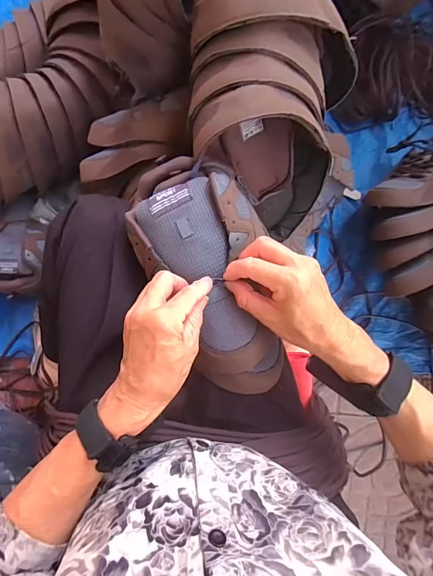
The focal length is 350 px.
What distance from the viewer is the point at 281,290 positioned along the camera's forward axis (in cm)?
29.0

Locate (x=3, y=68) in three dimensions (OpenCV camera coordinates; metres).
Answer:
(-0.365, -0.370, 0.570)

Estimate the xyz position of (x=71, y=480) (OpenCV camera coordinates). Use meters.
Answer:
(-0.112, 0.148, 0.251)

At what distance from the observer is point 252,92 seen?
1.103 ft

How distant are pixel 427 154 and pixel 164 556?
2.490 ft

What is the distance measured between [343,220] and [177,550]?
682 mm

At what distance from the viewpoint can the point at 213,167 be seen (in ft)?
1.227

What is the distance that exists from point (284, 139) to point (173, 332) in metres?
0.296

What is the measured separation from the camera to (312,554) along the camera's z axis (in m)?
0.237

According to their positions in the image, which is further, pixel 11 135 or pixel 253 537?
pixel 11 135

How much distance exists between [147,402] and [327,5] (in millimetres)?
408

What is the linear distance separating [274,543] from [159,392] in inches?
5.17

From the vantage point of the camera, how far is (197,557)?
0.225 m

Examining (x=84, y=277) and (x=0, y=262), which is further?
(x=0, y=262)

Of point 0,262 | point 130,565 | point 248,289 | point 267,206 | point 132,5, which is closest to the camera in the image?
point 130,565

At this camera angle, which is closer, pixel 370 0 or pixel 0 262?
pixel 0 262

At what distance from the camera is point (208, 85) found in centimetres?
35.4

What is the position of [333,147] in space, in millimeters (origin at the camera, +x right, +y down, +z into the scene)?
(191, -235, 629)

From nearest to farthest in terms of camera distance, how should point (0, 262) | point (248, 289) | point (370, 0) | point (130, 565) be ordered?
point (130, 565) → point (248, 289) → point (0, 262) → point (370, 0)

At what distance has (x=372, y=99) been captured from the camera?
2.434 ft

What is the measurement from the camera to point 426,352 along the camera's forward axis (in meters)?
0.741

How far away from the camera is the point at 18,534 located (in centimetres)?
23.2

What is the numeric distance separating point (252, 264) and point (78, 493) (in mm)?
227
